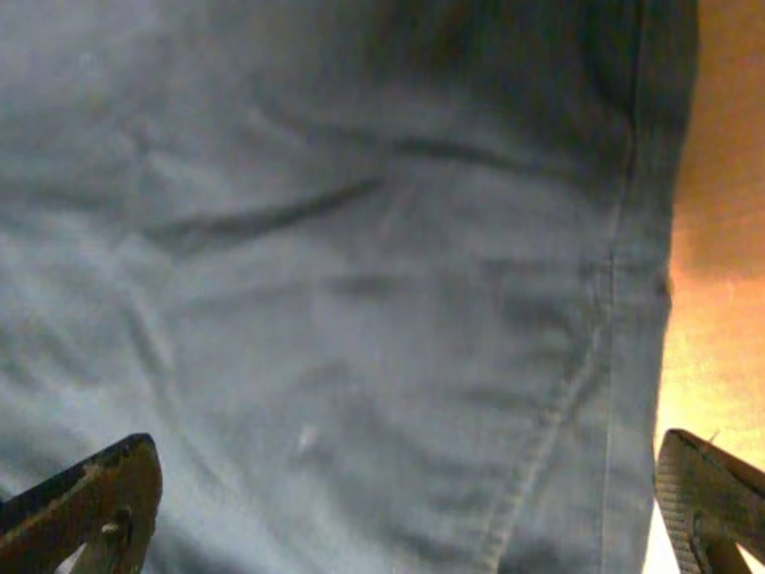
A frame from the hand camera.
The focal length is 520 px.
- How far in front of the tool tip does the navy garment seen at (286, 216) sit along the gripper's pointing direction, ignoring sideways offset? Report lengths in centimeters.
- That'd be 7.3 centimeters.
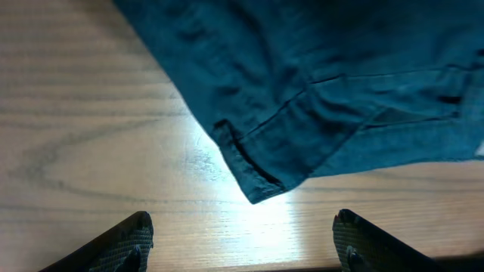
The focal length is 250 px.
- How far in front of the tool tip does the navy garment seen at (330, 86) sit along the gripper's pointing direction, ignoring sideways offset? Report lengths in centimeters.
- That'd be 5.0 centimeters.
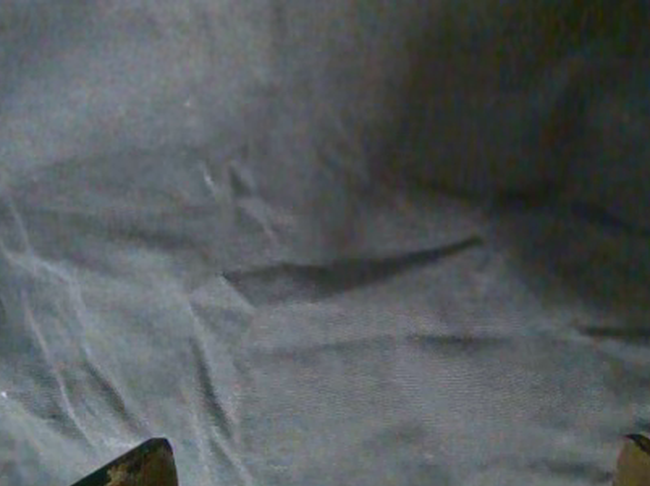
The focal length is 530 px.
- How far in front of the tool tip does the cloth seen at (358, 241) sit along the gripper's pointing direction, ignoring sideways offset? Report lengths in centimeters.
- That'd be 6.8 centimeters.
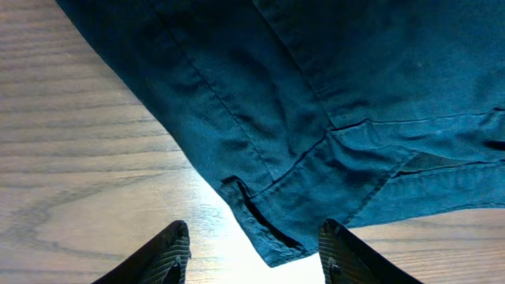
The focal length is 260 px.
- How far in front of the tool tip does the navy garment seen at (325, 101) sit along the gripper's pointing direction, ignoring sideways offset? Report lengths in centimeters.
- That'd be 2.9 centimeters.
